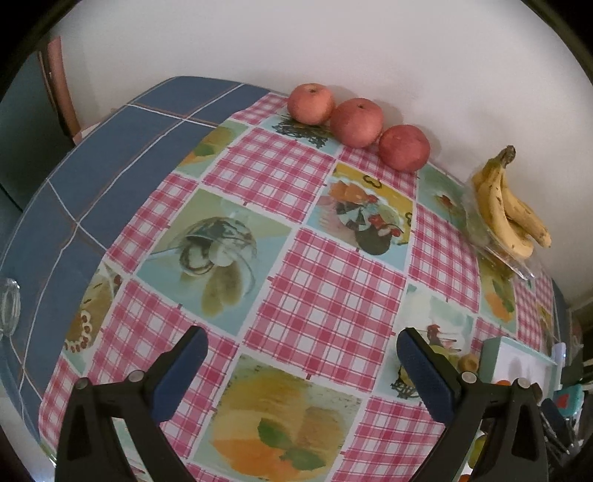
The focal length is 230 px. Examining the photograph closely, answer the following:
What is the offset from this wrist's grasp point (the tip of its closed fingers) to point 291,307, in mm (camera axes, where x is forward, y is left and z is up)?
(62, 8, -5)

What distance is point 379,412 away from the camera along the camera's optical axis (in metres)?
0.165

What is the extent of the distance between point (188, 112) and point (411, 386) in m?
0.476

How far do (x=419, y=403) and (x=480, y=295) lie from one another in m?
0.165

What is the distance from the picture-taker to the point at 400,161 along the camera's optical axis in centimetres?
27.2

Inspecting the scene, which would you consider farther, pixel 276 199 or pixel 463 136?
pixel 463 136

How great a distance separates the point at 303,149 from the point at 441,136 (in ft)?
0.811

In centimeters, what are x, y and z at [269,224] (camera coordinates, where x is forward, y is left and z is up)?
(21.9, 3.0, 3.5)

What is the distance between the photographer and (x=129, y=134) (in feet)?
0.798

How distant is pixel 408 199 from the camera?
275 millimetres

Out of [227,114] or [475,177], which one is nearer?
[475,177]

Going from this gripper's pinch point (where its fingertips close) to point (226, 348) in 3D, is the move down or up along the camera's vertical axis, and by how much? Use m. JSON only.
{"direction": "down", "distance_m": 0.036}

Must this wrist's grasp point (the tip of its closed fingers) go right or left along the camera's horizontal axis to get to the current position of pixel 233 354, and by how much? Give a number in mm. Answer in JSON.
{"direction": "left", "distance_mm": 53}

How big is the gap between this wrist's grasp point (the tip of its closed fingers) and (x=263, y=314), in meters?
0.064

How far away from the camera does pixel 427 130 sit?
0.976 feet

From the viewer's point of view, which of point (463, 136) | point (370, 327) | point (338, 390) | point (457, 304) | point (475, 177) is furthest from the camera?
point (463, 136)

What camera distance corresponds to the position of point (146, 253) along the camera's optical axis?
184mm

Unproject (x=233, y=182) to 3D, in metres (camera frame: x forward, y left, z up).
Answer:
(0.231, 0.073, 0.085)

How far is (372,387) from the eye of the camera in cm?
17.5

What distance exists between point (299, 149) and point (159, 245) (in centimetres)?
20.4

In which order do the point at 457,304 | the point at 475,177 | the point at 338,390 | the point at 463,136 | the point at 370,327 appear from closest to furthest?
the point at 338,390 → the point at 370,327 → the point at 457,304 → the point at 475,177 → the point at 463,136

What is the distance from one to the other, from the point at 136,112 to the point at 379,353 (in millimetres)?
525

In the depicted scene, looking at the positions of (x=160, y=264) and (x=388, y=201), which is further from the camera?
(x=388, y=201)

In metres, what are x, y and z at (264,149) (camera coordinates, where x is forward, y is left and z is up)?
(0.259, 0.045, 0.139)

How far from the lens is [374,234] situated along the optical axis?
0.235 m

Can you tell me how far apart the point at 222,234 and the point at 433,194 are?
0.991ft

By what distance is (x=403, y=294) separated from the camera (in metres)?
0.214
